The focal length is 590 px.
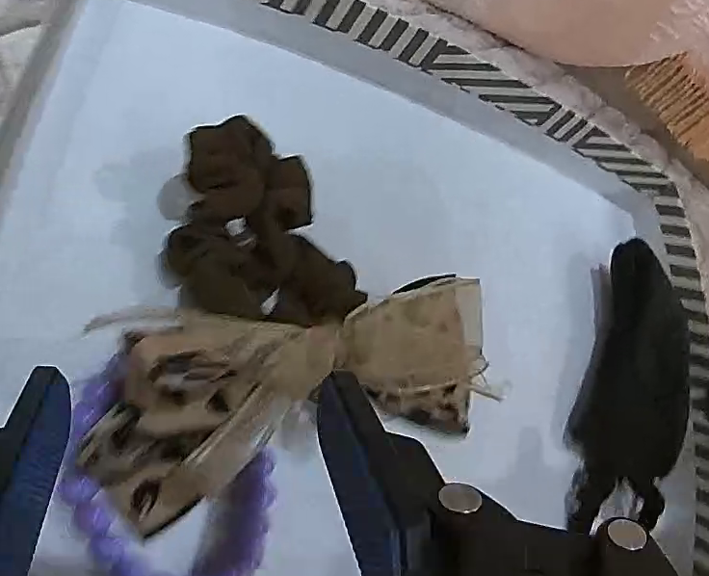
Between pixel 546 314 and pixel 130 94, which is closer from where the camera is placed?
pixel 130 94

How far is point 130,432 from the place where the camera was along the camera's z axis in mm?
131

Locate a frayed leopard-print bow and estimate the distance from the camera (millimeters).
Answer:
(247, 385), 134 millimeters

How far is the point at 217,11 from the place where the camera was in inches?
8.39

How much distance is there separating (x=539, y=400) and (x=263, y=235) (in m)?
0.140

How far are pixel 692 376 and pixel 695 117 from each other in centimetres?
19.5

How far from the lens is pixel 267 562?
160mm

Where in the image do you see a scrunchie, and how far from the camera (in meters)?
(247, 222), 0.168 meters

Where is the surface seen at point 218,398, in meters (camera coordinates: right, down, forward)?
(-0.030, 0.025, 0.132)

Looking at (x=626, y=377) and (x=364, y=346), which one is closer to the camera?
(x=364, y=346)

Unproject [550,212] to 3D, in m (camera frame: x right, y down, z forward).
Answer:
(0.101, -0.036, 0.289)

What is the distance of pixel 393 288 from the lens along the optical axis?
0.216 m

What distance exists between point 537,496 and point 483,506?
0.515 feet

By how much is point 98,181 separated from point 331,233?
8.3 cm

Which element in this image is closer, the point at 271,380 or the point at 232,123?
the point at 271,380

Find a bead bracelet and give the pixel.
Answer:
[189,568]

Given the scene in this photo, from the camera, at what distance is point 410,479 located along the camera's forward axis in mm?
89

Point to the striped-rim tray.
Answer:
(401, 24)

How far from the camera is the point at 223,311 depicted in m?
0.161

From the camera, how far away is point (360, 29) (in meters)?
0.228

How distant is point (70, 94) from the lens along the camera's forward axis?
0.176 metres
